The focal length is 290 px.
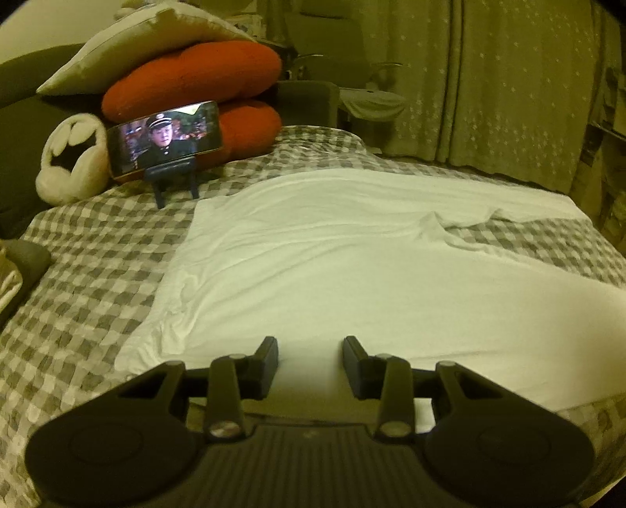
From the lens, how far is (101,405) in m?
0.06

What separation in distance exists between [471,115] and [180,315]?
200.7 centimetres

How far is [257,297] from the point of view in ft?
0.66

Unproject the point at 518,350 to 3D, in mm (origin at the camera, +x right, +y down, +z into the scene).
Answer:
(145, 52, 160)

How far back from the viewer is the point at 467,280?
0.22 m

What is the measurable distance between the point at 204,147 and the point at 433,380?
1.236ft

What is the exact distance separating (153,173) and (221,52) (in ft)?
0.80

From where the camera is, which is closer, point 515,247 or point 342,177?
point 515,247

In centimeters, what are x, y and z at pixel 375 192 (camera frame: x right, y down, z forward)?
(8.0, -10.1, 33.8)

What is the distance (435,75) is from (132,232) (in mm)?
1893

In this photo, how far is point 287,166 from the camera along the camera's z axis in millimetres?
401

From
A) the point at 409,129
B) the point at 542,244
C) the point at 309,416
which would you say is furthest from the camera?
the point at 409,129

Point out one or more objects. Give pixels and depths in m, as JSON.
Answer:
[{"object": "checked bedcover", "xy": [98, 274], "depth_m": 0.251}]

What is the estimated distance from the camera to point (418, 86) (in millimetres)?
1471

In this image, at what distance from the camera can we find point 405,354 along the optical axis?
16.5cm

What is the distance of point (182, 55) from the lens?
1.136 feet

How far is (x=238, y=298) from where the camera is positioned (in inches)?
7.91

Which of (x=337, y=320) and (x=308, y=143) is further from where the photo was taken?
(x=308, y=143)
